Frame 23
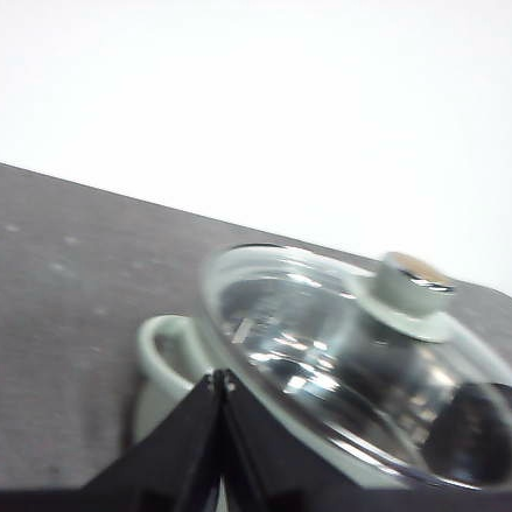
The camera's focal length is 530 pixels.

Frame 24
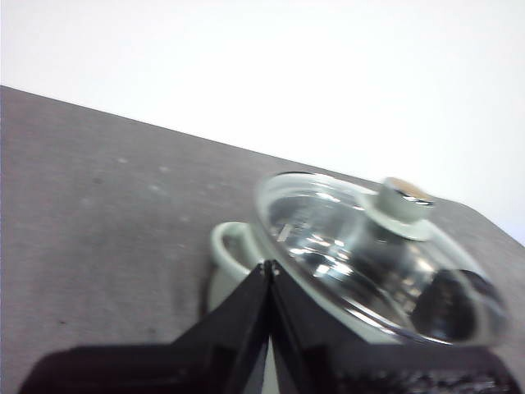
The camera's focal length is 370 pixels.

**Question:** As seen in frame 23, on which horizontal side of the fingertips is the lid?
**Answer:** right

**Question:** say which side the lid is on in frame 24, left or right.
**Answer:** right

